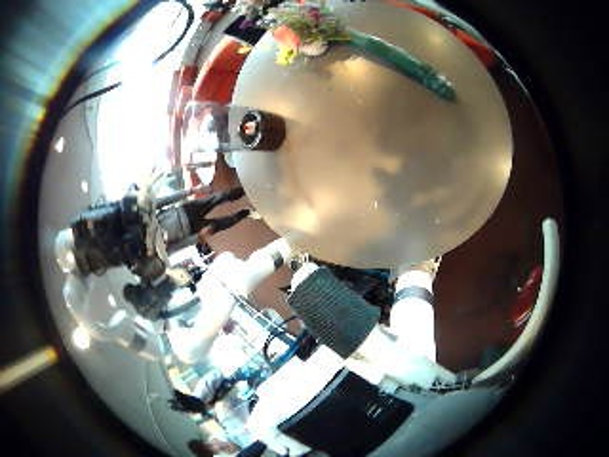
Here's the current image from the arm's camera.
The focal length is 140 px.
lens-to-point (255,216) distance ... 1913 millimeters
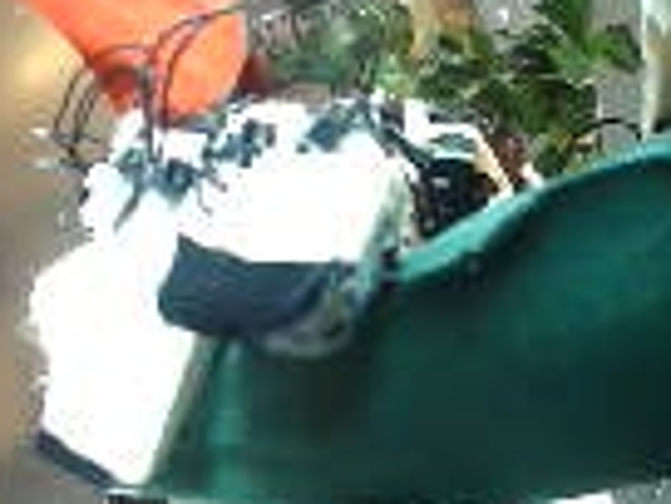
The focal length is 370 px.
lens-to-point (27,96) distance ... 404 millimeters
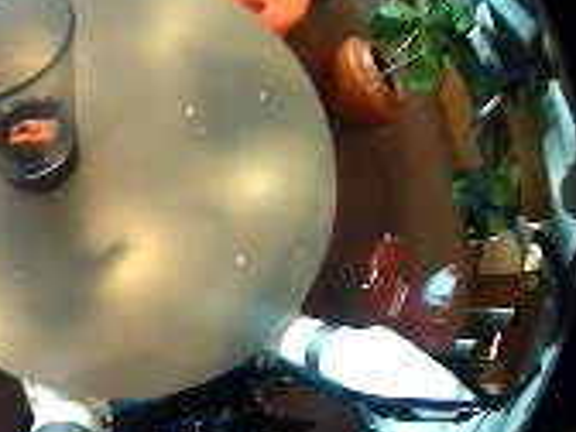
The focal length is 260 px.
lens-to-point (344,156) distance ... 2163 millimeters
